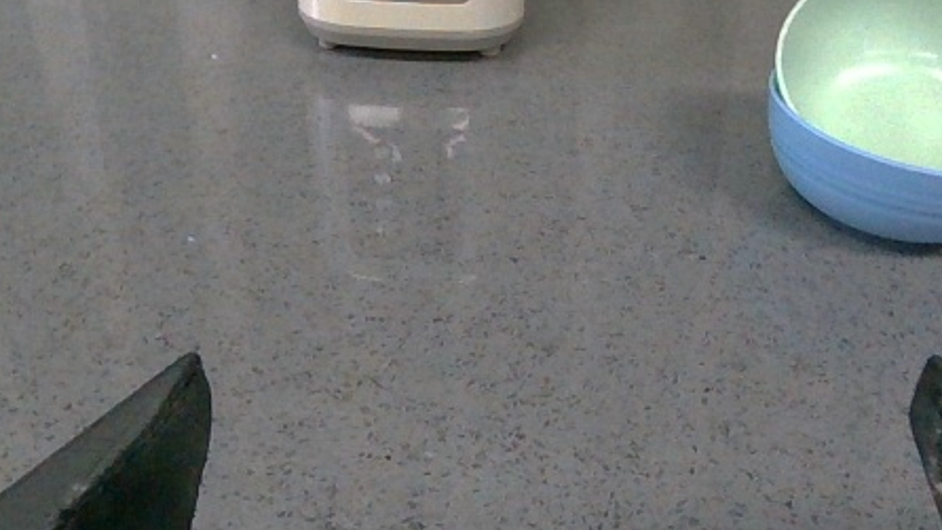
the blue bowl located at <907, 178> left/right from fingers	right by 166 mm
jaw tips to the blue bowl located at <907, 178> forward along the gripper's axis	222 mm
the green bowl located at <932, 64> sideways correction	right by 223 mm
the green bowl located at <932, 64> offset from the fingertips along pointing direction	325 mm
